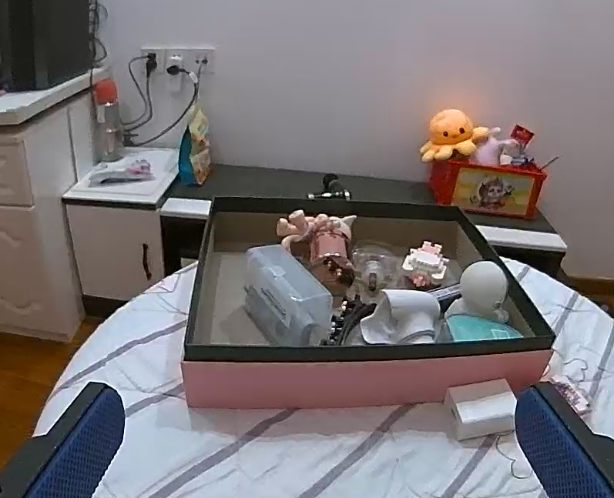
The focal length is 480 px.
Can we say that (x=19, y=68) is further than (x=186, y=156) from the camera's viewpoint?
No

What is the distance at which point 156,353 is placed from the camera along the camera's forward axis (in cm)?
36.5

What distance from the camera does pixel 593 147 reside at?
58.04 inches

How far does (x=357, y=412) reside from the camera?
33.3 centimetres

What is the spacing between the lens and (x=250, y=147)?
5.045 ft

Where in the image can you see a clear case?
(284, 294)

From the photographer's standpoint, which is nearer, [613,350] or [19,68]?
[613,350]

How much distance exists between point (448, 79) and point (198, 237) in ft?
2.997

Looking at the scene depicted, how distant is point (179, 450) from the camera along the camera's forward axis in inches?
11.32

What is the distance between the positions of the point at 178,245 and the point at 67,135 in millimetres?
462

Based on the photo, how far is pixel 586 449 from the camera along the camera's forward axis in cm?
7.5

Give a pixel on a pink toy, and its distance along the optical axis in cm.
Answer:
(318, 235), 47.2 cm

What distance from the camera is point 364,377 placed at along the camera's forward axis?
12.68 inches

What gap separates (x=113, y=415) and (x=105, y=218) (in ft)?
4.175

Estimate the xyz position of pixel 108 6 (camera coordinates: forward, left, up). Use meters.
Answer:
(1.303, 0.649, 0.786)

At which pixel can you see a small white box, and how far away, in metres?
(481,409), 0.314 metres

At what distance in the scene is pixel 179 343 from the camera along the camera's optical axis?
38.0cm

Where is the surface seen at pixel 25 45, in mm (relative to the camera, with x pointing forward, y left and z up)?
(1046, 772, 553)

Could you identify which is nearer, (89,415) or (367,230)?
(89,415)

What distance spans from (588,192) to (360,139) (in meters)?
0.902
